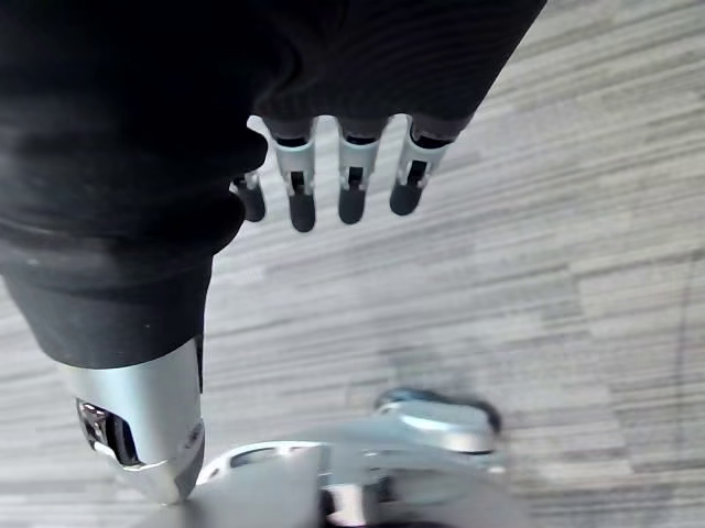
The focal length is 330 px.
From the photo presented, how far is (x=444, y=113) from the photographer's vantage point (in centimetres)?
9.6

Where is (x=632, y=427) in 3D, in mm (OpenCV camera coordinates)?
(418, 220, 479)

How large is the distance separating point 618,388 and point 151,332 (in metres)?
0.637

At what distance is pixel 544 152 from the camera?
0.580 metres

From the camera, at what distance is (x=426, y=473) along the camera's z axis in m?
0.151

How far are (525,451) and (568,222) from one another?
0.371m

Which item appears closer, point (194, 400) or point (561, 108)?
point (194, 400)

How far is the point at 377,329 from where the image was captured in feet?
2.021

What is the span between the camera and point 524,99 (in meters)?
0.607

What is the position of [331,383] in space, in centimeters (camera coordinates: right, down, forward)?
(-2.5, 20.1, 62.5)

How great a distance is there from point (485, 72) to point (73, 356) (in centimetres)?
10.7

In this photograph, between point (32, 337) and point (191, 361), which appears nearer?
point (191, 361)

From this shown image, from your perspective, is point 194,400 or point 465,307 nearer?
point 194,400

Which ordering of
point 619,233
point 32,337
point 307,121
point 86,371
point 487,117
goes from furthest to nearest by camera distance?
point 32,337, point 487,117, point 619,233, point 307,121, point 86,371

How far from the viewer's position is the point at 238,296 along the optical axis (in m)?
0.725

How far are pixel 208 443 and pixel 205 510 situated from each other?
2.230ft

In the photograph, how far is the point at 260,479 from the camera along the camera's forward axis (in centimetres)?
12.3

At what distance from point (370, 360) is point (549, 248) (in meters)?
0.357

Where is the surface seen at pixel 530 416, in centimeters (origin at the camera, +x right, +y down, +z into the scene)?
(29.0, 21.9, 51.9)

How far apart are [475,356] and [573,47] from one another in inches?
22.90

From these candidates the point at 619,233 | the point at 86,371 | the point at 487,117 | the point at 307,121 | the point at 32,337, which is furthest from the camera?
the point at 32,337

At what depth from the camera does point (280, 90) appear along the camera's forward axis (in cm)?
6.6

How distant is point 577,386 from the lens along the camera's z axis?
0.508 metres
